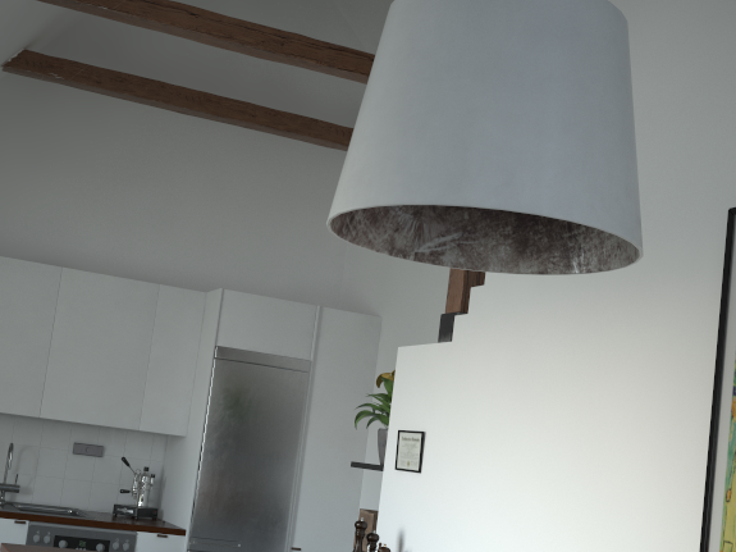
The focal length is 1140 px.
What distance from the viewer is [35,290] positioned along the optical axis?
261 inches

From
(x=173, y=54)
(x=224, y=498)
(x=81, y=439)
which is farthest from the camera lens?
(x=173, y=54)

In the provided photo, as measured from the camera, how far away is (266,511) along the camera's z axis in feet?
22.1

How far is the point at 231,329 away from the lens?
679cm

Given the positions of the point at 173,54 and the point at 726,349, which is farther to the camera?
the point at 173,54

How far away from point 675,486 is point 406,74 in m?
1.70

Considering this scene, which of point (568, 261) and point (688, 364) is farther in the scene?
point (688, 364)

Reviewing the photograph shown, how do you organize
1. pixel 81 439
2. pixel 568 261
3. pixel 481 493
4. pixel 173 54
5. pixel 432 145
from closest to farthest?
pixel 432 145 < pixel 568 261 < pixel 481 493 < pixel 81 439 < pixel 173 54

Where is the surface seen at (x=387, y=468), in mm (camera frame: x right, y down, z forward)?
(89, 896, 5268)

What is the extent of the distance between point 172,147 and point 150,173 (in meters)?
0.23

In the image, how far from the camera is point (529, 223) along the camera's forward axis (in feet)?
9.38

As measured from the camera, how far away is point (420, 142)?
2.30 m

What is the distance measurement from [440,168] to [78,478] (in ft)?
17.7

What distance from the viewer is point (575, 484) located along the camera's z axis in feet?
12.8

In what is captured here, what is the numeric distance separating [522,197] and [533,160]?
3.2 inches

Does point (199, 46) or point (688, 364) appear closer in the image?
point (688, 364)

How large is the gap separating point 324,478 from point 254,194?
2.04 metres

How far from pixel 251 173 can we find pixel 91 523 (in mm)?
2648

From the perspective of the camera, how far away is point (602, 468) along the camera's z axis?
378 centimetres

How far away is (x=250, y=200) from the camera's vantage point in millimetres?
7727

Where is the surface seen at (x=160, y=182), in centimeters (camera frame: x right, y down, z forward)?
(-137, -62, 748)

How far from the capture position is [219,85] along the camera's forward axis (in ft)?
25.3

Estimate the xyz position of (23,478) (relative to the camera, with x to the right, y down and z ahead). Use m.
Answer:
(-2.14, 1.26, 6.92)
